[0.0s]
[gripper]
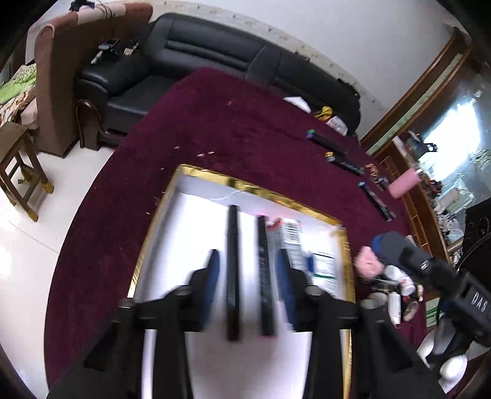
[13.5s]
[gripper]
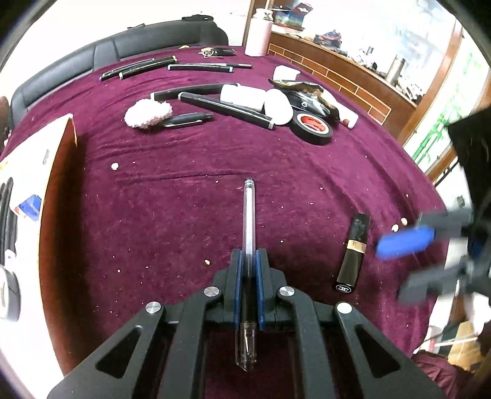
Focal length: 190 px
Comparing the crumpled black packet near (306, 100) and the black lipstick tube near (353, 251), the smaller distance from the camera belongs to the black lipstick tube.
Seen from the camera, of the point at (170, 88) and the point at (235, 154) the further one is the point at (170, 88).
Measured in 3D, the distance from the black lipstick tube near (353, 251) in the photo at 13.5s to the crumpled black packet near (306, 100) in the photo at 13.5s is 23.5cm.
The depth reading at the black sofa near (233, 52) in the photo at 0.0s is 91.3cm.
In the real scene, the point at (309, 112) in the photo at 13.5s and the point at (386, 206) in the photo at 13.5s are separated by 17.7cm, point to point.
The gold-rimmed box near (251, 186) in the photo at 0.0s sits 20.5cm from the camera.
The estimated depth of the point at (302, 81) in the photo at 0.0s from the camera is 109.0cm.
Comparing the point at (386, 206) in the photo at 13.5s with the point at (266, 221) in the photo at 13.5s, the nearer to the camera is the point at (266, 221) in the photo at 13.5s.
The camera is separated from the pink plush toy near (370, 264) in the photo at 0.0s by 25.2cm.
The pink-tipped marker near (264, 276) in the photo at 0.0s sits 18.4cm from the camera.
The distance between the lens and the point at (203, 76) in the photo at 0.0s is 37.8cm.
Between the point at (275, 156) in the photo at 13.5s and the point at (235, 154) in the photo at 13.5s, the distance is 4.3cm.
